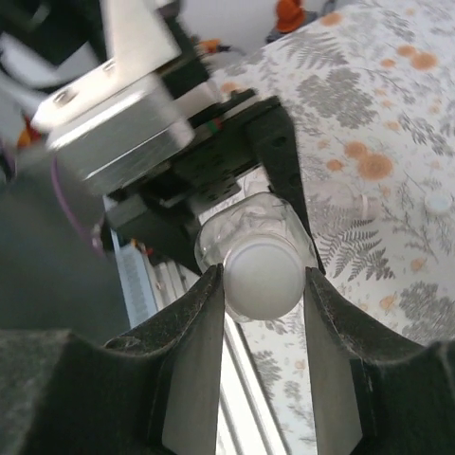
As viewed by the camera, the gripper fingers sit, relative to the loose cap at column 437, row 202, on the left.
Against the white cap at column 262, row 270, in depth from the camera, the loose cap at column 437, row 202 is farther.
If the loose cap at column 437, row 202 were picked up and set down at the white cap at column 262, row 270, it would have traveled across the image to the left.
